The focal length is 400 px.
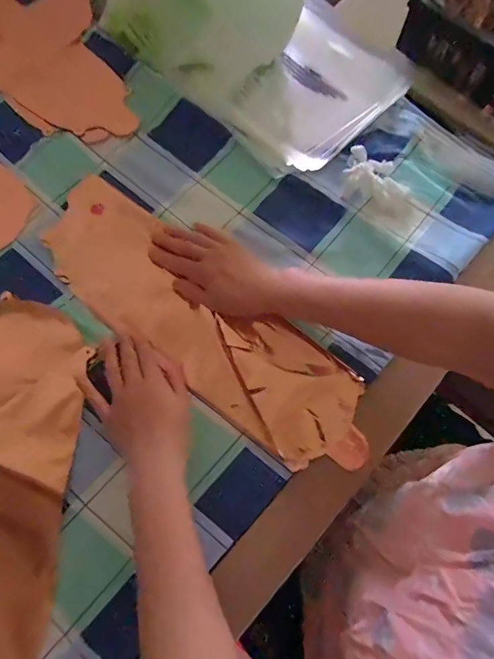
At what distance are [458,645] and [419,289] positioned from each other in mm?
272

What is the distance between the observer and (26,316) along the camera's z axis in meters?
0.430

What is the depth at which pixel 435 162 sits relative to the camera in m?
0.513

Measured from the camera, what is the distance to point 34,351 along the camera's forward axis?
0.419 m

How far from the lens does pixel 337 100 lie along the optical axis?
52.2 cm

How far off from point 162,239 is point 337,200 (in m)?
0.217

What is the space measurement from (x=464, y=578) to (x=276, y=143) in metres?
0.486

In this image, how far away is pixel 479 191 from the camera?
50.2 centimetres

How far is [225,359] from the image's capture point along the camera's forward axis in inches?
16.95

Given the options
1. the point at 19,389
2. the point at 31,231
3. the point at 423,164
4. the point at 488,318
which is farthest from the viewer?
the point at 423,164

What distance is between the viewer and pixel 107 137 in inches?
20.03

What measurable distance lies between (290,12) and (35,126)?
386 mm

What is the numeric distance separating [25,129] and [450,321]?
552mm

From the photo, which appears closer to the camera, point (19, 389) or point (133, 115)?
point (19, 389)

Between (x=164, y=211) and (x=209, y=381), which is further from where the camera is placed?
(x=164, y=211)

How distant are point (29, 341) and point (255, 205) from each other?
0.983ft

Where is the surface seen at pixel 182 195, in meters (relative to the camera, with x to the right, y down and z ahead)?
(-0.079, -0.166, 0.490)

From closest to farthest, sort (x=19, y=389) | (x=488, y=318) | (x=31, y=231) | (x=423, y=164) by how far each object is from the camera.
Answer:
1. (x=488, y=318)
2. (x=19, y=389)
3. (x=31, y=231)
4. (x=423, y=164)

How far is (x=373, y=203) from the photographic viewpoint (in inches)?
18.93

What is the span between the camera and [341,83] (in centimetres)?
52.8

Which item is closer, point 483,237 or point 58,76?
point 483,237

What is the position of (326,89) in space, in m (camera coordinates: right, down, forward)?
(0.106, -0.320, 0.527)

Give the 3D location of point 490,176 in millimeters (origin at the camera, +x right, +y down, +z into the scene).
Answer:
(312, -196, 507)
